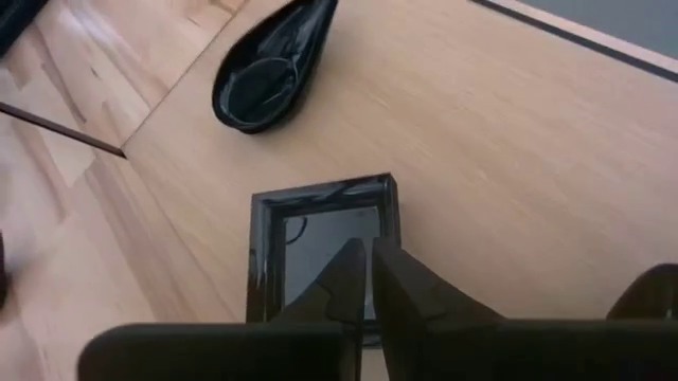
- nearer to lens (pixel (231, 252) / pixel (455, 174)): pixel (455, 174)
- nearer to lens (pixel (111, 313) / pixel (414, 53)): pixel (414, 53)
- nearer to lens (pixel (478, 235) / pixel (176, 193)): pixel (478, 235)
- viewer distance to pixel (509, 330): 3.7cm
